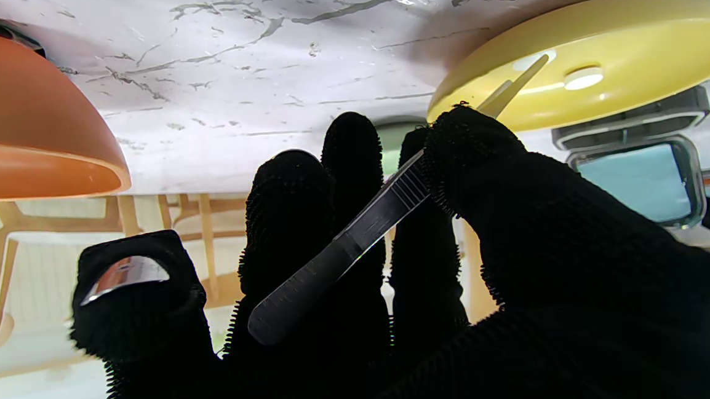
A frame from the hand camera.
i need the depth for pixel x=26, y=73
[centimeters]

8.3 cm

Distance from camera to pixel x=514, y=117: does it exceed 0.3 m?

no

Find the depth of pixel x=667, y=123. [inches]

8.1 in

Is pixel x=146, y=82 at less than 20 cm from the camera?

yes

